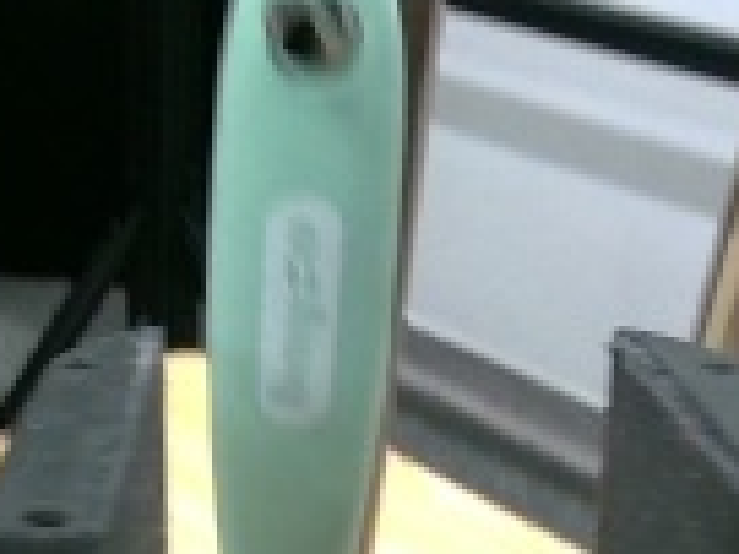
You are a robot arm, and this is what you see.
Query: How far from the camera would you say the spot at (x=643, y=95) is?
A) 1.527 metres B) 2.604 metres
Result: A
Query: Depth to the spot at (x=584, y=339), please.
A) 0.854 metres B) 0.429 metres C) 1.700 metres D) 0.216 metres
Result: C
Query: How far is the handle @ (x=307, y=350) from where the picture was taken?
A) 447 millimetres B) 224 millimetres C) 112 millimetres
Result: C
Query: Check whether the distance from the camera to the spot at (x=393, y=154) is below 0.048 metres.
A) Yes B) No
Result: B
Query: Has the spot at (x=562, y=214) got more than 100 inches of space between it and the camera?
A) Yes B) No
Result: B
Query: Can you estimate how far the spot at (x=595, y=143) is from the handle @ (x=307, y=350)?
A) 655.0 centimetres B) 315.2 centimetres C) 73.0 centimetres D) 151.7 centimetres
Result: D
